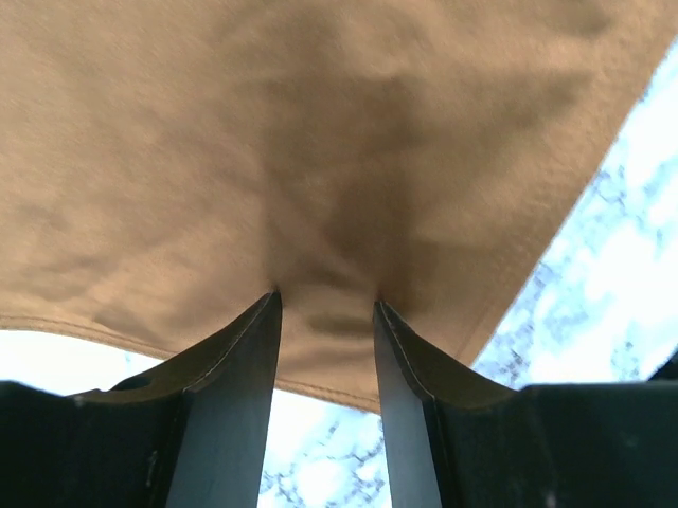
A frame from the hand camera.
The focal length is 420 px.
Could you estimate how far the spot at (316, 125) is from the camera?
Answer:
4.7 in
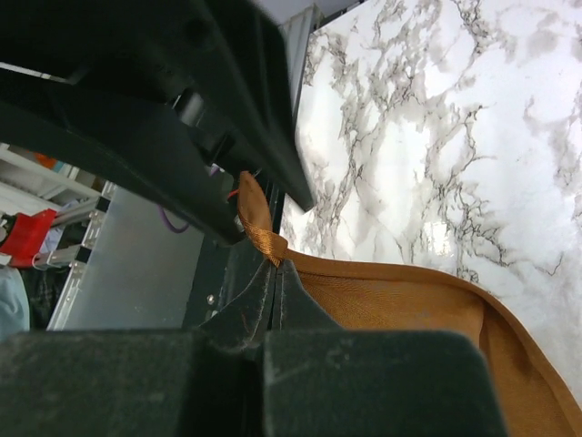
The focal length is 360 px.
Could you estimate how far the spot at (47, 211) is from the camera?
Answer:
36.9 in
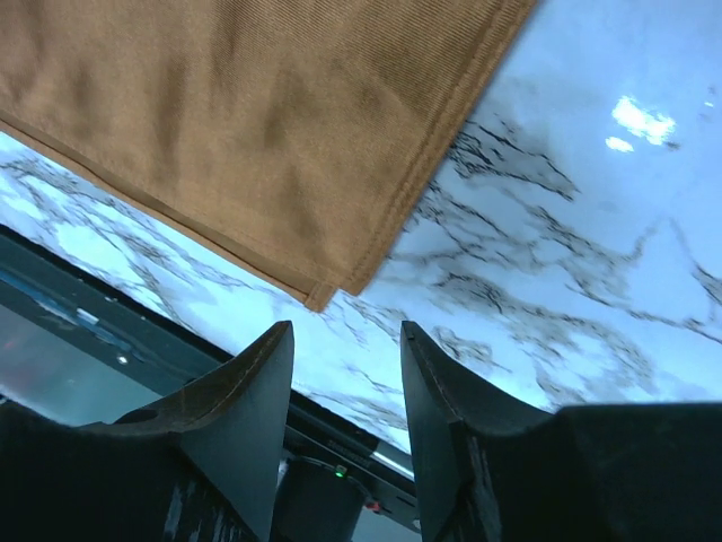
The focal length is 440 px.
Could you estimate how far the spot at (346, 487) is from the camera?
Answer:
12.0 in
